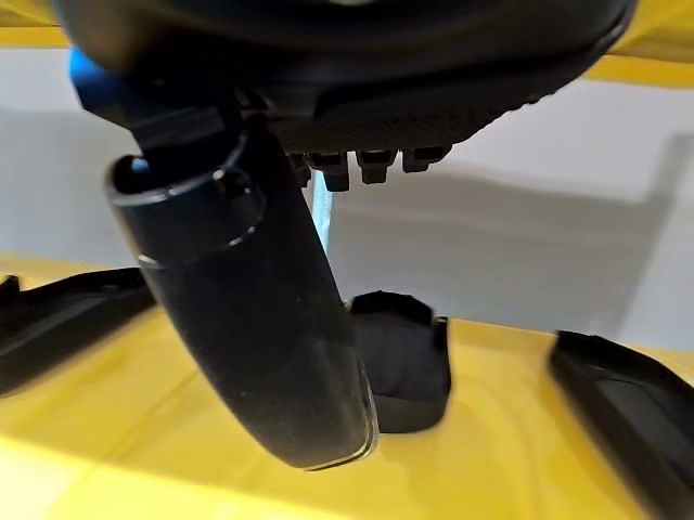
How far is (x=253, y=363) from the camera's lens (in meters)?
0.066

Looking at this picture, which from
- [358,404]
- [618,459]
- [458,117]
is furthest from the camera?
[618,459]

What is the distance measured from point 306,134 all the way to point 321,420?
0.217 feet

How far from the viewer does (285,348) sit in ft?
0.217

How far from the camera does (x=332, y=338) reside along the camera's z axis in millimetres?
73

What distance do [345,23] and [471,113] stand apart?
29mm

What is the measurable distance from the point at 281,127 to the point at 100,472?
13.02 inches

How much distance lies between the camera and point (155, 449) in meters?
0.285

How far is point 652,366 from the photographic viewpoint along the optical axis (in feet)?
1.324

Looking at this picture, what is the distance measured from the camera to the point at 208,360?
66mm

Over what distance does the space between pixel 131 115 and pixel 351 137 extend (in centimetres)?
3.9

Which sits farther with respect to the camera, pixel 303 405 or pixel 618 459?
pixel 618 459

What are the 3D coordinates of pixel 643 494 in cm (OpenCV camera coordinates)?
(22.7, 16.9, 24.5)

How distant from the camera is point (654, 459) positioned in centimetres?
24.0

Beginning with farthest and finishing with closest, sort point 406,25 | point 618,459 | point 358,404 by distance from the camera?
point 618,459 → point 358,404 → point 406,25

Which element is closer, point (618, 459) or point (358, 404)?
point (358, 404)

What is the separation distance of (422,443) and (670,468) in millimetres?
180

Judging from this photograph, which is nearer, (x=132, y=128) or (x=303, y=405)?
(x=132, y=128)

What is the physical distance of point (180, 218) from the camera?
0.164ft

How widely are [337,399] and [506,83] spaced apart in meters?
0.072

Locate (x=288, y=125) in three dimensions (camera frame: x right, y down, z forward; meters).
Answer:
(-0.011, -0.028, 0.062)

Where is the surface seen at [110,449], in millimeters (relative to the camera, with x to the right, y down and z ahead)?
(-203, 152, 282)

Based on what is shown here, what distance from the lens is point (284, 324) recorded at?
64 millimetres
